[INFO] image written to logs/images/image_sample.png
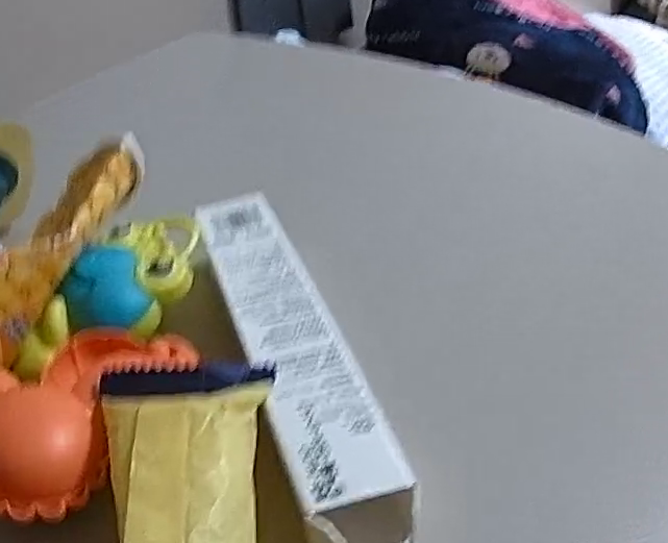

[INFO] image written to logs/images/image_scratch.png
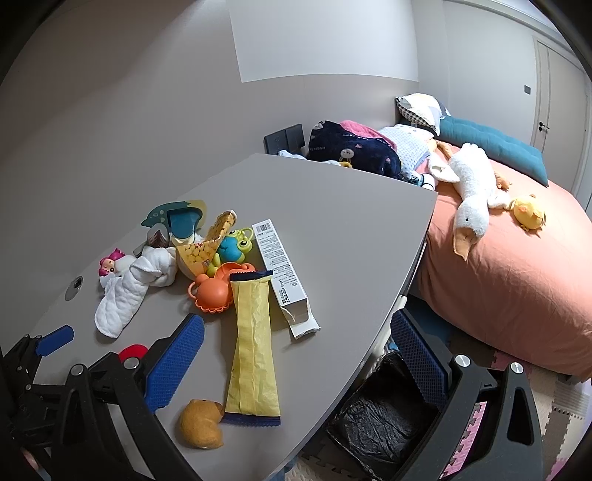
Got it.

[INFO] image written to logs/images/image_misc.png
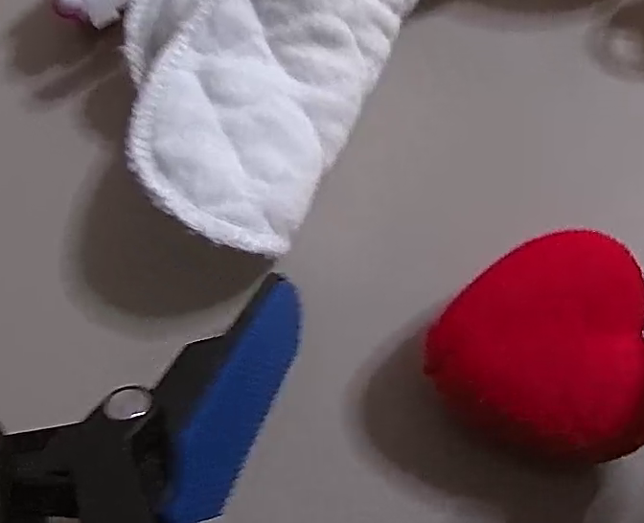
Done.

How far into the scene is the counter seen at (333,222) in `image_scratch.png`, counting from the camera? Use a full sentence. The camera is separated from the counter seen at (333,222) in `image_scratch.png` by 32 centimetres.
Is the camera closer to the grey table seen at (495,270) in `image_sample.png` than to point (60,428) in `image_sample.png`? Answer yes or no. no
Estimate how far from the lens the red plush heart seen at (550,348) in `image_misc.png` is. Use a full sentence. The depth at the red plush heart seen at (550,348) in `image_misc.png` is 10 centimetres.
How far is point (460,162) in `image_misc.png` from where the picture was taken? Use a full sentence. Relative to the camera, point (460,162) in `image_misc.png` sits at a depth of 14 centimetres.
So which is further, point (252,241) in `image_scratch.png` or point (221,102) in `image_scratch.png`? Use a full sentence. Of point (252,241) in `image_scratch.png` and point (221,102) in `image_scratch.png`, the one with the larger depth is point (221,102) in `image_scratch.png`.
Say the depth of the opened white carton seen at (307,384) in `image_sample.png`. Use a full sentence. The photo places the opened white carton seen at (307,384) in `image_sample.png` at a depth of 16 centimetres.
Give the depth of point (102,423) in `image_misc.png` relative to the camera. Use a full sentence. Relative to the camera, point (102,423) in `image_misc.png` sits at a depth of 8 centimetres.
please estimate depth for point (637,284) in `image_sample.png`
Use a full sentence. Looking through the camera, point (637,284) in `image_sample.png` is about 24 centimetres away.
